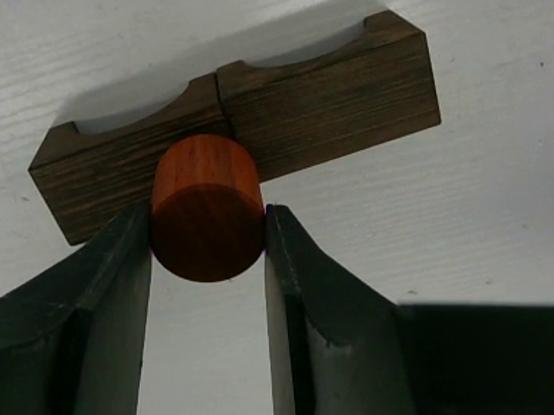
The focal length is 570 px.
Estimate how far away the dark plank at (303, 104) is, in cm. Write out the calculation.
Real span ≈ 6.0 cm
Edge pixels: (233, 128), (430, 61)
Span in pixels = √((430 - 233)² + (128 - 61)²) = 208 px
Distance = focal length × real span / span in pixels = 570 × 6.0 / 208 = 16.4 cm
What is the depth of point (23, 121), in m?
0.192
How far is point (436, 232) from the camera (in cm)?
22.6
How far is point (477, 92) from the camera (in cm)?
20.4
